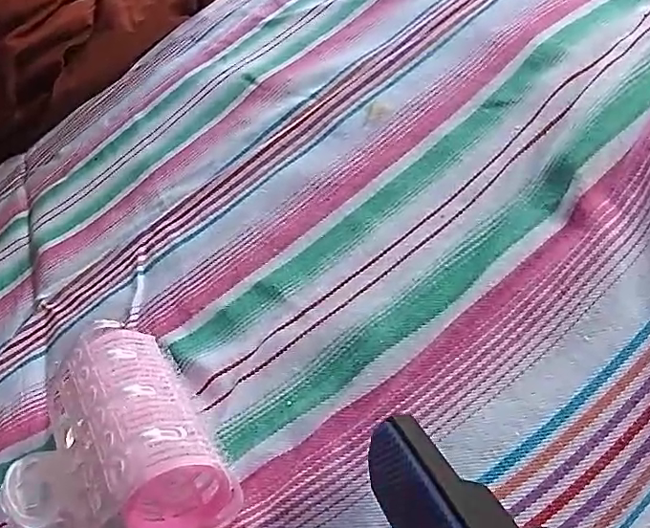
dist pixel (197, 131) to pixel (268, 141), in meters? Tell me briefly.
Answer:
approx 0.060 metres
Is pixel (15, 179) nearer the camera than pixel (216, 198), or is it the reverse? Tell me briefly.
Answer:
Looks like pixel (216, 198).
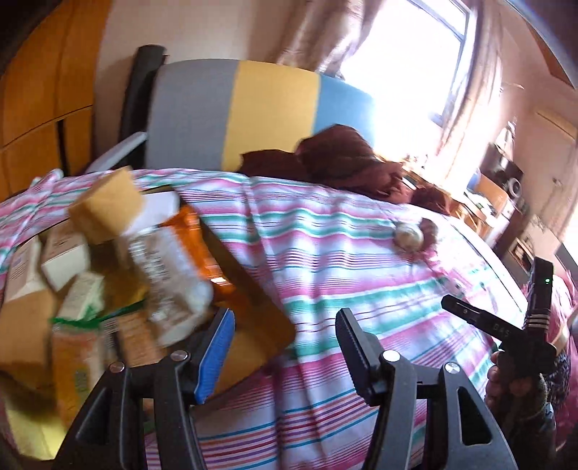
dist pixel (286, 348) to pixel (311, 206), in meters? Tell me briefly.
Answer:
approx 0.283 metres
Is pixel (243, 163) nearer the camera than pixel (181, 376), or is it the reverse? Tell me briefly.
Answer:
Looks like pixel (181, 376).
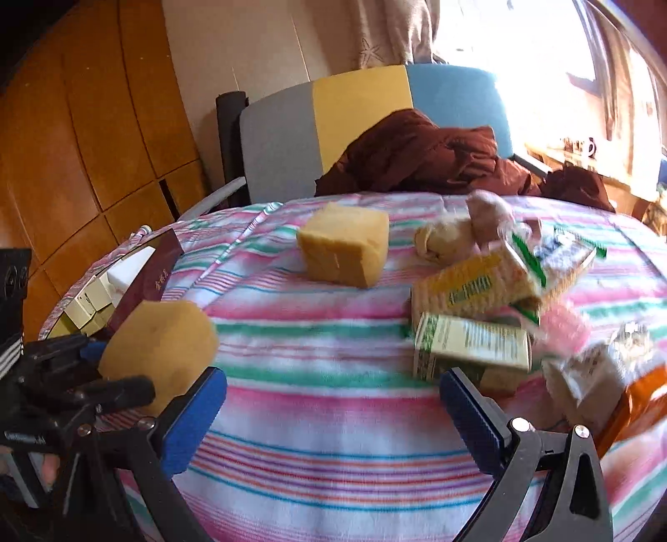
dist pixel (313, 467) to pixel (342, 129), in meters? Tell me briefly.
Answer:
approx 1.002 metres
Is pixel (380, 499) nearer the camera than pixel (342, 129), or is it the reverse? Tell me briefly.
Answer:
Looks like pixel (380, 499).
